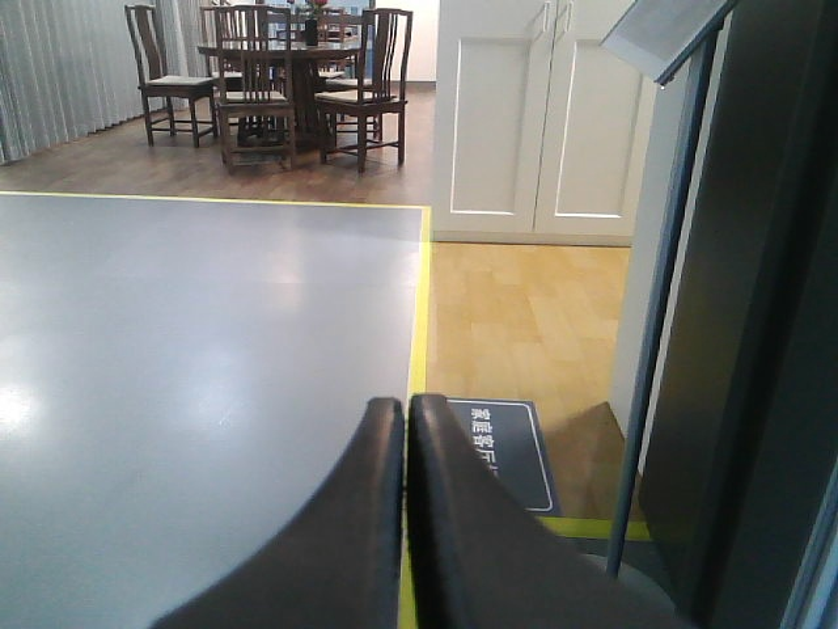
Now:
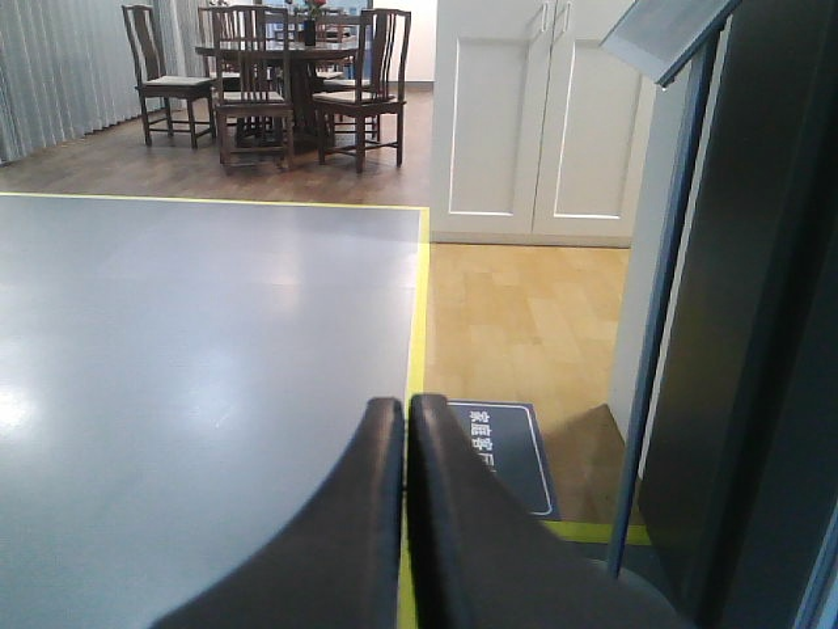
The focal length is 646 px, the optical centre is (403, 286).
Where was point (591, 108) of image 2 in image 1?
[592, 107]
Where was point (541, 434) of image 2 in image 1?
[542, 431]
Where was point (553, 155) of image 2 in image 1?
[554, 154]
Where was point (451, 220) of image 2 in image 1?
[452, 219]
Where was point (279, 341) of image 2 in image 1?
[281, 339]
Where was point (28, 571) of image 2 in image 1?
[31, 567]
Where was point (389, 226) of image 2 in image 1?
[391, 225]
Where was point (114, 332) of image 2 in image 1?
[117, 330]
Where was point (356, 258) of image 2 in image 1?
[358, 257]
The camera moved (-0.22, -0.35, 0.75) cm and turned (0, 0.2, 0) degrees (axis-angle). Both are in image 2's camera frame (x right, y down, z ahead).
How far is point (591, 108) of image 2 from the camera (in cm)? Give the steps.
Same point in image 1: (592, 107)
Lens distortion: small
Without the rotation = (592, 107) rotated by (0, -0.2, 0) degrees = (590, 107)
Parallax in x = 590 - 591 = -1 px, too small to triangulate
Depth ~ 277.9 cm
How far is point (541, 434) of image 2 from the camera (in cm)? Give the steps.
Same point in image 1: (542, 431)
Lens distortion: small
Without the rotation = (542, 431) rotated by (0, -0.2, 0) degrees = (540, 431)
Parallax in y = 431 - 434 = -3 px, too small to triangulate
Depth ~ 173.1 cm
